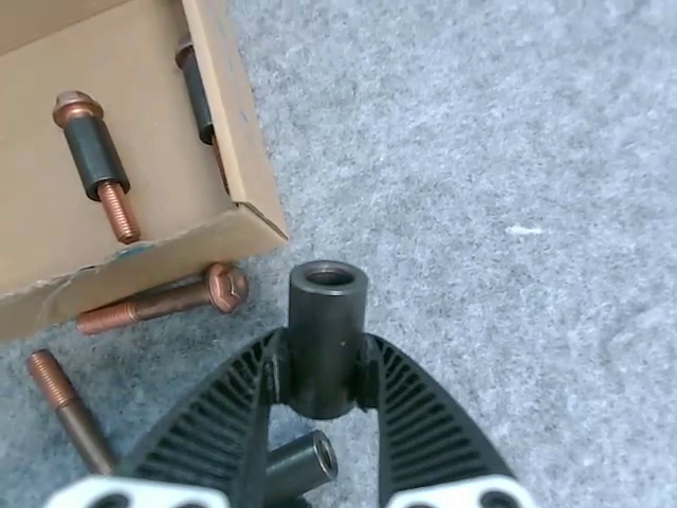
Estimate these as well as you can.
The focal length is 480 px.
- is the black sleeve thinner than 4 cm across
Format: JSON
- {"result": true}
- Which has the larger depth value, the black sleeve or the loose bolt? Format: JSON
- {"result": "loose bolt"}
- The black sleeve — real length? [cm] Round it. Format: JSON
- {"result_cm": 4}
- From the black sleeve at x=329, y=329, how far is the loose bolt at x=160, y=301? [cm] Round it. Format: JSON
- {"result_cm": 11}
